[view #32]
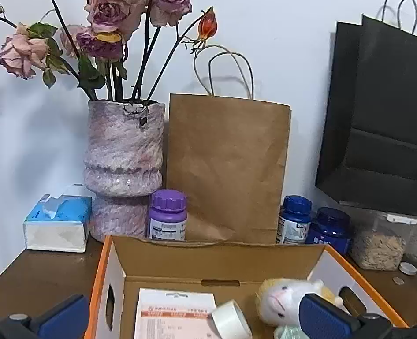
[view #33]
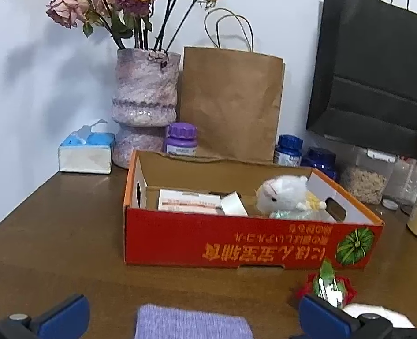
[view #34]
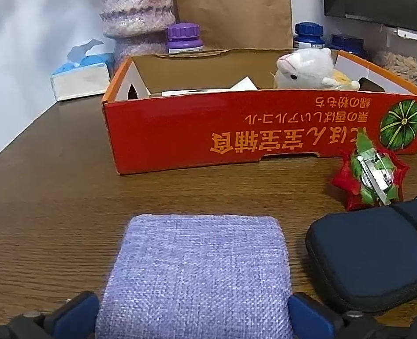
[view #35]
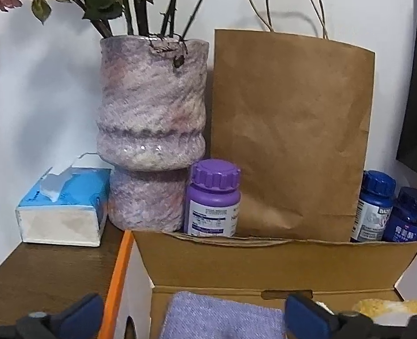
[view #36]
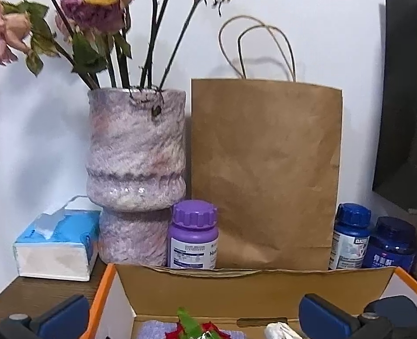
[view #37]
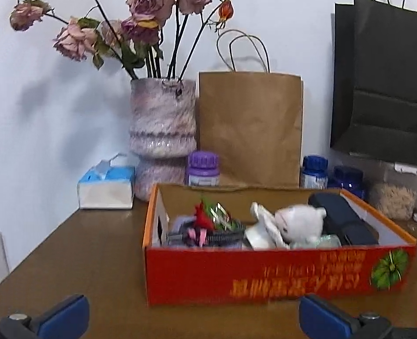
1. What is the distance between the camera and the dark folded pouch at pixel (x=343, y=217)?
approx. 402 mm
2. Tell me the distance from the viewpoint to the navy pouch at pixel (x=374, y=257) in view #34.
approx. 159 mm
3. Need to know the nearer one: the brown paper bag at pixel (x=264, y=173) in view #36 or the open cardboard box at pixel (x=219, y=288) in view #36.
the open cardboard box
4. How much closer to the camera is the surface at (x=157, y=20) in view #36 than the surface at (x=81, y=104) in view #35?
146 mm
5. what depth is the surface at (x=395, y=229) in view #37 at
approx. 390 mm
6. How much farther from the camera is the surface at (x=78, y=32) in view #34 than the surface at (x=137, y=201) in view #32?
106 mm
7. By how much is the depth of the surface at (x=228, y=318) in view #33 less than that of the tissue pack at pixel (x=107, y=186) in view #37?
318 mm
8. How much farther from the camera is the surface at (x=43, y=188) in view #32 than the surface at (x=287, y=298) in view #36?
297 mm
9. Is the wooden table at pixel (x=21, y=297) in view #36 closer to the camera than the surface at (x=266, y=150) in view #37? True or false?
true
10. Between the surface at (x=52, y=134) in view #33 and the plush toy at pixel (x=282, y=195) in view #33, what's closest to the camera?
the plush toy at pixel (x=282, y=195) in view #33
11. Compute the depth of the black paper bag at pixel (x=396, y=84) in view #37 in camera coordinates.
approx. 561 mm
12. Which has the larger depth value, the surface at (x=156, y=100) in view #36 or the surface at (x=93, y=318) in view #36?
the surface at (x=156, y=100) in view #36
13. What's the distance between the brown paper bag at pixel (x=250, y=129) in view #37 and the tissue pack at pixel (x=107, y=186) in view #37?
approx. 291 mm
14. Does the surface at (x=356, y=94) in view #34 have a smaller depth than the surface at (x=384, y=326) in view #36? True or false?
false
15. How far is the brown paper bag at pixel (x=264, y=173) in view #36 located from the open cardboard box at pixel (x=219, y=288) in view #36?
approx. 164 mm
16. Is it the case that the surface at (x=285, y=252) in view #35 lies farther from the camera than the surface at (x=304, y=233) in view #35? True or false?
false
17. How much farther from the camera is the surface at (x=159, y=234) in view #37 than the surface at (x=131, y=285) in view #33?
97 mm
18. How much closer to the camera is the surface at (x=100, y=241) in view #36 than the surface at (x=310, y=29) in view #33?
241 mm
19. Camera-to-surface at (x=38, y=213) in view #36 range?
approx. 543 mm
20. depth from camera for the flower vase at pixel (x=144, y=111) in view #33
approx. 603 mm
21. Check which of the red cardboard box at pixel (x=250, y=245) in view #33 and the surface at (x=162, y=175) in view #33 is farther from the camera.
the surface at (x=162, y=175) in view #33
